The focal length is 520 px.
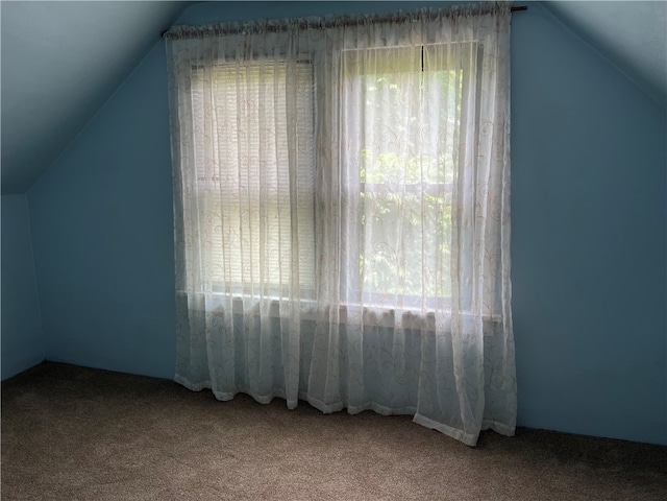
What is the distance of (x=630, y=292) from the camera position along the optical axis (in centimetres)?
257

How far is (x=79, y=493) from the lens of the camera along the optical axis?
7.61 ft

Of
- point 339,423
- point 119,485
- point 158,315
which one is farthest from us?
point 158,315

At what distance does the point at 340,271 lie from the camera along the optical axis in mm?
2898

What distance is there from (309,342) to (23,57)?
6.75ft

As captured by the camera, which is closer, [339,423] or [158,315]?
[339,423]

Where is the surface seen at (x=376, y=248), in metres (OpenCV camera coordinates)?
(0.24, -0.01, 2.83)

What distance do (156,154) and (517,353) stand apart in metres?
2.42

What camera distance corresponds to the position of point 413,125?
2666mm

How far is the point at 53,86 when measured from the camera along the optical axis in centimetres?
283

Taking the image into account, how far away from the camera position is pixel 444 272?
2.72 meters

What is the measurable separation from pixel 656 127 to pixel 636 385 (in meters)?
1.26

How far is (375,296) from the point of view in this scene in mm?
2887

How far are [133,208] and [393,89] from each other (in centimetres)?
183

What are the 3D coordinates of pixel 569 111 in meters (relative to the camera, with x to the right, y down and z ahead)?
(1.15, -0.68, 2.54)

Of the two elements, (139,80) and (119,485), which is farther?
(139,80)

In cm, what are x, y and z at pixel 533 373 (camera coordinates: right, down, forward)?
(106, 65, 275)

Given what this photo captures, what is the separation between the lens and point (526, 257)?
2.69 m

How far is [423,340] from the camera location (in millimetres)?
2799

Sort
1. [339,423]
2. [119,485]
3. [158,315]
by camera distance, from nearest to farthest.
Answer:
[119,485] → [339,423] → [158,315]

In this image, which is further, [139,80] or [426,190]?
[139,80]

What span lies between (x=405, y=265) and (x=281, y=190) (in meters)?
0.82

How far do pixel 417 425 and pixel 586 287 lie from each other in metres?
1.14
